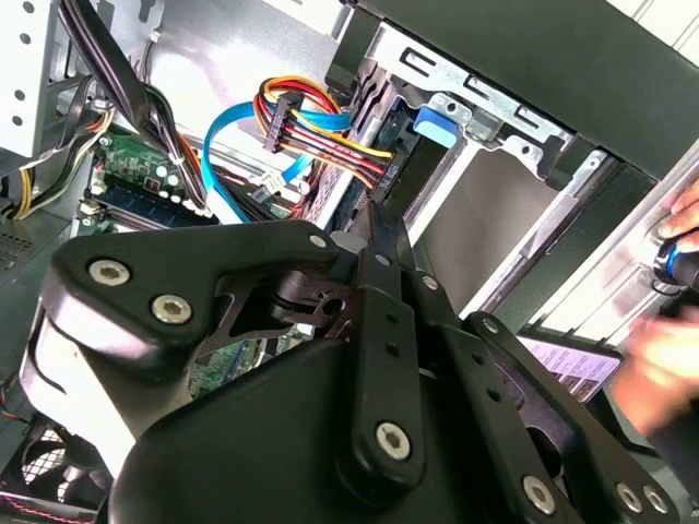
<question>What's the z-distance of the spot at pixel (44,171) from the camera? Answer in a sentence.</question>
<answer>Relative to the camera, the spot at pixel (44,171) sits at a depth of 326 mm.</answer>
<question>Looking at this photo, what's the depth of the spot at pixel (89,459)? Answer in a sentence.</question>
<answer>The estimated depth of the spot at pixel (89,459) from the camera is 335 mm.</answer>
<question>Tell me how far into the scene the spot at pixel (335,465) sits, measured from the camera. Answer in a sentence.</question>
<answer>Seen from the camera, the spot at pixel (335,465) lies at a depth of 64 mm.</answer>
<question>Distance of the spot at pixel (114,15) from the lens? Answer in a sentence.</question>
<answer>The photo places the spot at pixel (114,15) at a depth of 229 mm.</answer>
